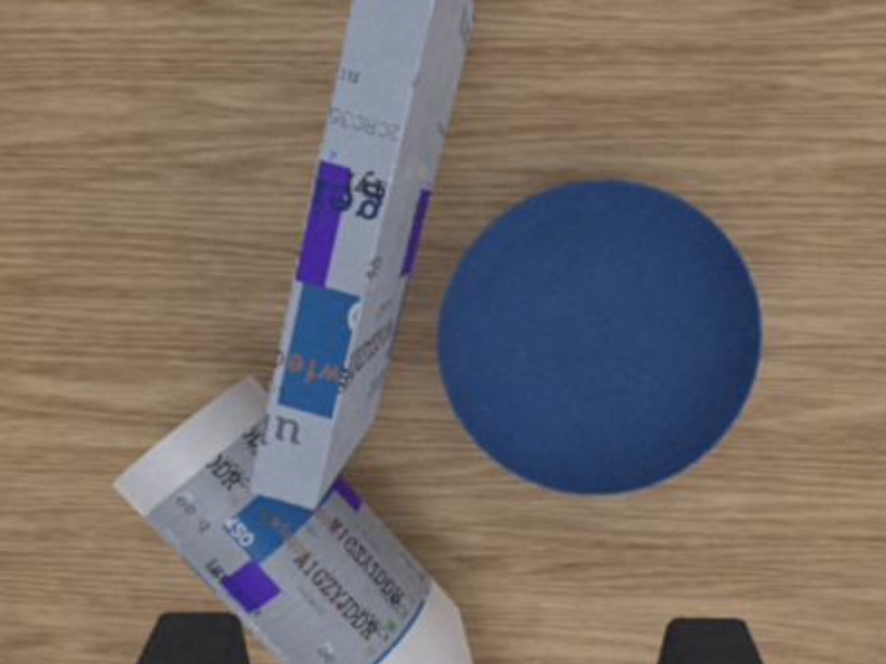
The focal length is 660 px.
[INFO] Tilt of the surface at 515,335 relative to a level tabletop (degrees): 0 degrees
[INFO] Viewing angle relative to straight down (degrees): 12 degrees
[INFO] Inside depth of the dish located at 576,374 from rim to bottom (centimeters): 1.8 centimetres
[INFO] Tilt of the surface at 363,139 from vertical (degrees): 90 degrees
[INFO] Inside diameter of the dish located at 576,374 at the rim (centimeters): 11.2 centimetres
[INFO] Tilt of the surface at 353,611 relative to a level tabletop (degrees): 32 degrees
